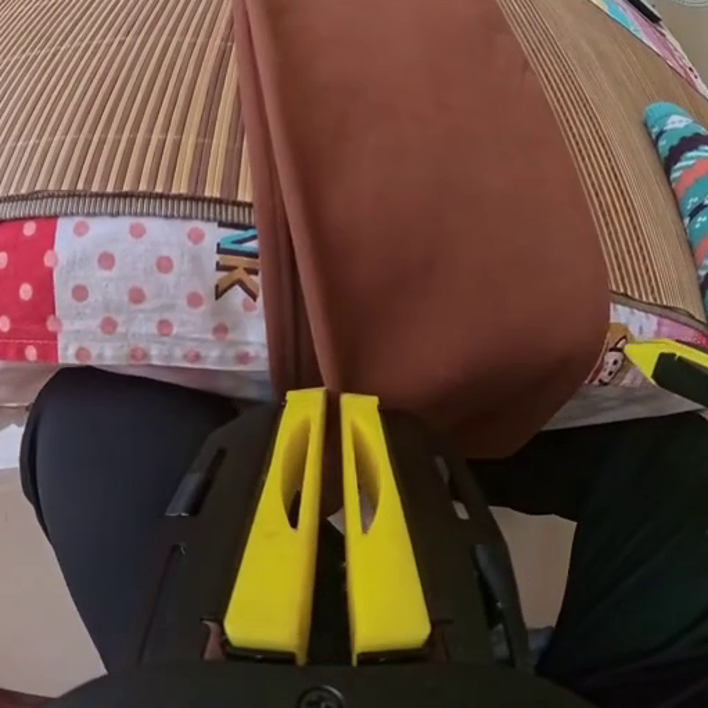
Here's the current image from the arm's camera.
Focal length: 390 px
Depth estimate for pixel (x=99, y=505), please. Answer in inches.
Answer: 7.2 in.
Distance of pixel (x=162, y=148) relative to pixel (x=86, y=409)? Answer in inches.
Answer: 6.4 in.
how far apart pixel (x=165, y=166) and pixel (x=212, y=279)
Answer in inches.
Answer: 2.9 in.
Along the viewing direction, how far away is pixel (x=137, y=261)? Answer in inches.
Answer: 7.5 in.
Is pixel (x=359, y=164) farther from the camera than pixel (x=165, y=166), or is it the other way around?
Answer: Pixel (x=359, y=164).
does pixel (x=162, y=148) sit further than 14 in away from the lens
Answer: No.
